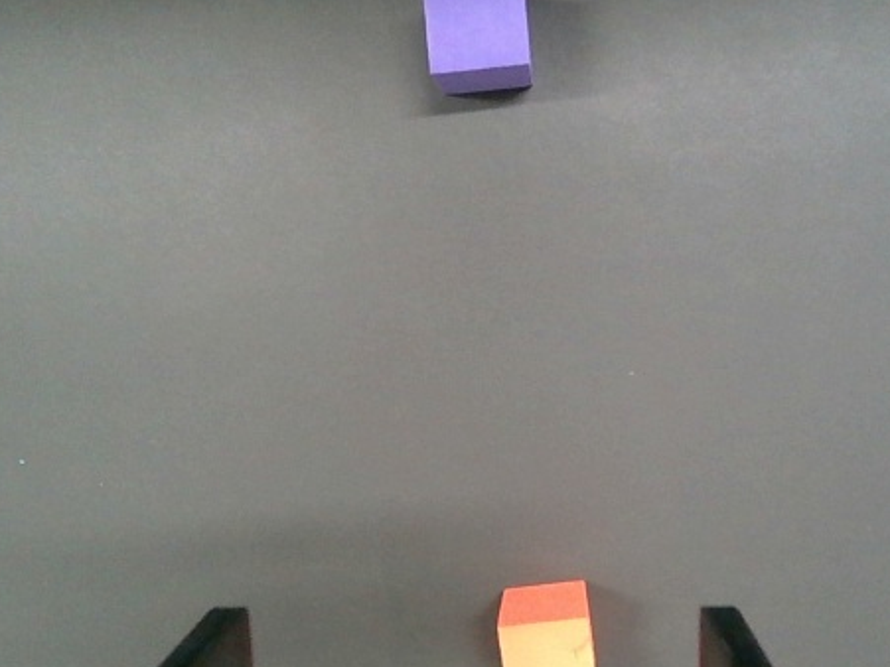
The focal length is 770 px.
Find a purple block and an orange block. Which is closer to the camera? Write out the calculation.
Purple block: at (476, 4), depth ≈ 45.9 cm
Orange block: at (541, 622), depth ≈ 50.9 cm
Depths: 45.9 < 50.9
Closer: purple block
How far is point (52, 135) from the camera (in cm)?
54.2
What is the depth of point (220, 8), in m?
0.52
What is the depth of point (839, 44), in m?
0.50
